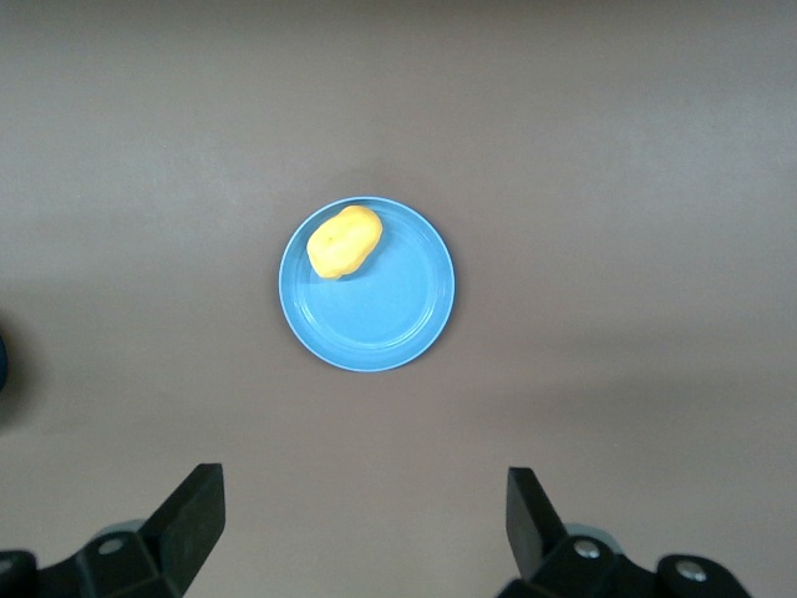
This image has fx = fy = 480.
**Distance, please: fingertips to the plate @ 387,312.
[A] 22.2 centimetres
[B] 73.2 centimetres
[C] 40.3 centimetres**
C

